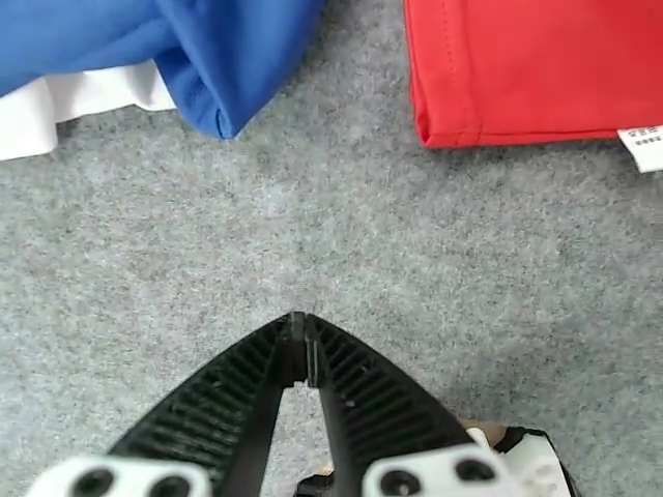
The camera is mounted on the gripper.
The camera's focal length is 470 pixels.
- point (121, 312) or point (93, 78) nearer to camera
- Point (93, 78) sits closer.
- point (262, 398) or point (383, 85) nearer to camera
- Point (262, 398) sits closer.
- point (169, 470) or point (617, 167) nearer to camera
- Point (169, 470) sits closer.
- What's the depth to point (469, 172)?
- Approximately 0.181 m.
- Next, the distance between point (121, 312) and point (383, 85).
- Estimated: 0.147 m.
- How far does point (262, 398) sit from point (93, 78)?
- Roughly 0.127 m.
- How far from point (617, 167) is point (169, 470)?
- Just about 0.182 m.
